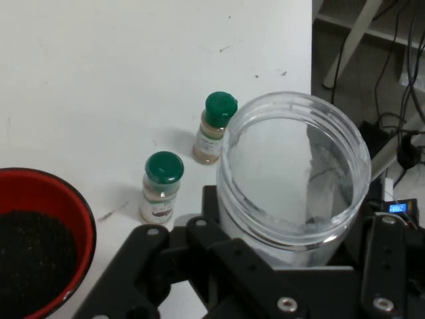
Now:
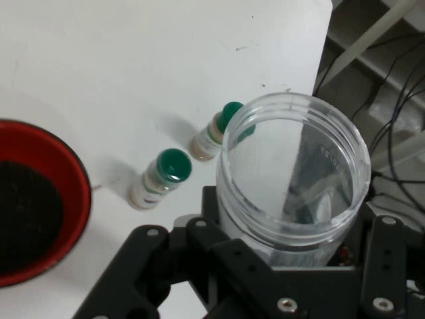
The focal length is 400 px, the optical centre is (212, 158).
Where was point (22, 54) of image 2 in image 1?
[14, 113]
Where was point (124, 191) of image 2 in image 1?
[136, 212]
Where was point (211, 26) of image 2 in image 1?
[190, 38]
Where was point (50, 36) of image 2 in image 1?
[37, 91]
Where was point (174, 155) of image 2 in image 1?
[162, 156]
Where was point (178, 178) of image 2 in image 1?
[172, 178]
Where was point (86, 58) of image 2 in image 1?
[74, 100]
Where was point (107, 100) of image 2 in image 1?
[101, 132]
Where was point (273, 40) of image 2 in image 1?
[256, 33]
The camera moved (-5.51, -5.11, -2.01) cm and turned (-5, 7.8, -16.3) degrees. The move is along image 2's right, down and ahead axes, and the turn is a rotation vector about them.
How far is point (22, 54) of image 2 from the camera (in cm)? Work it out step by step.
Match in image 1: (14, 113)
Lens distortion: small
Corrected for the turn = (14, 113) rotated by (5, -7.8, 16.3) degrees = (-35, 5)
Shift in x = -35 - 22 = -57 px
Pixels from centre = -35 - 212 = -247 px
Depth = (focal length × move right - pixels from centre × move ahead) / shift = (400 × (-5.51) - (-247) × (-2.01)) / (-57) = (-2204 - 496.47) / (-57) = -2700.47 / (-57) = 47.4 cm
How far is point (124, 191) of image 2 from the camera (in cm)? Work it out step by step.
Match in image 1: (136, 212)
Lens distortion: small
Corrected for the turn = (136, 212) rotated by (5, -7.8, 16.3) degrees = (71, 147)
Shift in x = 71 - 124 = -53 px
Pixels from centre = 71 - 212 = -141 px
Depth = (focal length × move right - pixels from centre × move ahead) / shift = (400 × (-5.51) - (-141) × (-2.01)) / (-53) = (-2204 - 283.41) / (-53) = -2487.41 / (-53) = 46.9 cm
